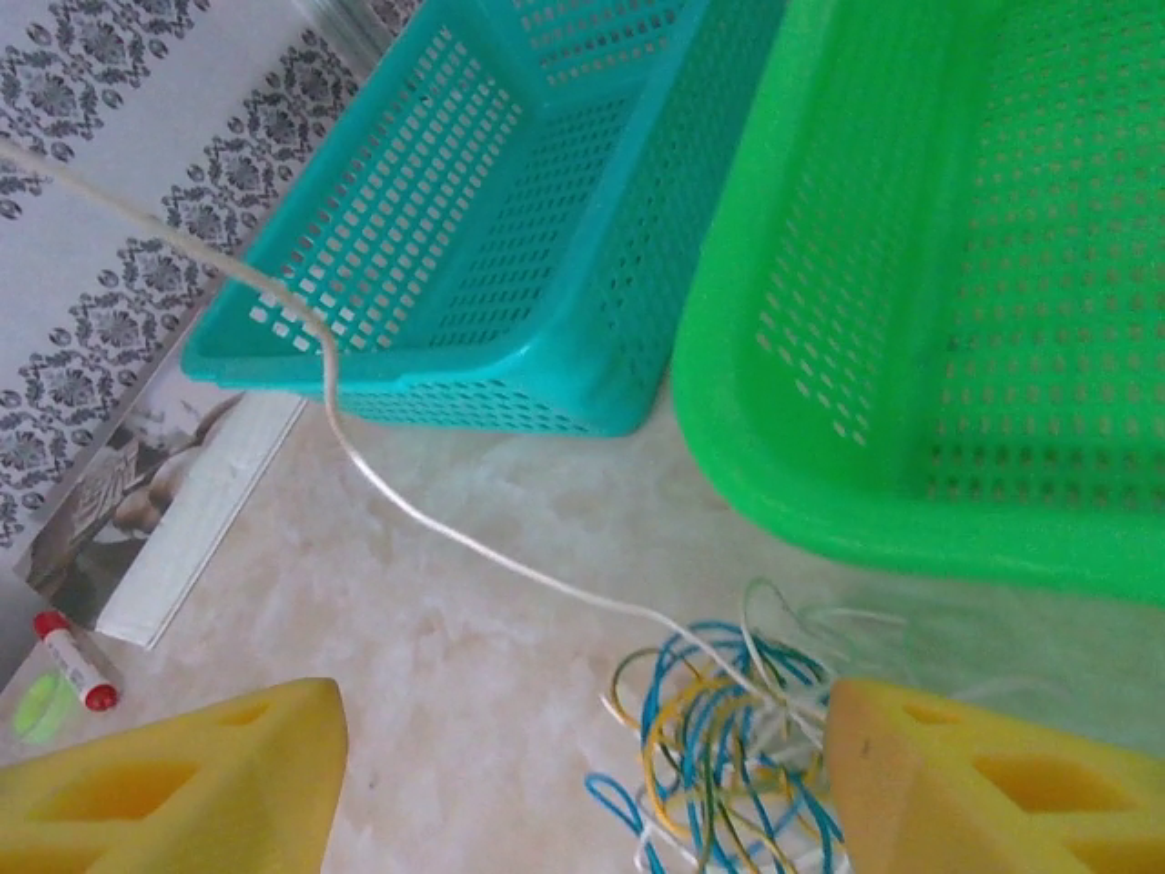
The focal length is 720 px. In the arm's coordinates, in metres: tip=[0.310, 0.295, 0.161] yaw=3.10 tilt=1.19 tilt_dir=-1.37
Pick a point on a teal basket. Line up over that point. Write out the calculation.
Teal basket: at (492, 228)
Spot straight below the gripper: (871, 866)
Gap right in the image ≈ -0.146 m
Gap up in the image ≈ 0.379 m
Image right, in the arm's axes = (cos(yaw), sin(yaw)) = (cos(3.10), sin(3.10)) = (-0.999, 0.042)
Image up, in the arm's axes = (-sin(yaw), cos(yaw)) = (-0.042, -0.999)
Move = gap right * image right + gap up * image up = -0.146 * (-0.999, 0.042) + 0.379 * (-0.042, -0.999) = (0.130, -0.385) m
New position = tip + move = (0.310, 0.295) + (0.130, -0.385) = (0.440, -0.090) m
Distance to move = sqrt(0.130^2 + (-0.385)^2) = 0.406 m
Lined up to begin with (within 0.02 m)? 0.406 >= 0.02, so no
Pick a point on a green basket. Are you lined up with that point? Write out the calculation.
Green basket: at (920, 354)
Spot straight below the gripper: (871, 866)
Gap right in the image ≈ 0.060 m
Gap up in the image ≈ 0.155 m
Image right, in the arm's axes = (cos(yaw), sin(yaw)) = (cos(3.10), sin(3.10)) = (-0.999, 0.042)
Image up, in the arm's axes = (-sin(yaw), cos(yaw)) = (-0.042, -0.999)
Move = gap right * image right + gap up * image up = 0.060 * (-0.999, 0.042) + 0.155 * (-0.042, -0.999) = (-0.066, -0.152) m
New position = tip + move = (0.310, 0.295) + (-0.066, -0.152) = (0.244, 0.143) m
Distance to move = sqrt((-0.066)^2 + (-0.152)^2) = 0.166 m
Lined up (within 0.02 m)? 0.166 >= 0.02, so no
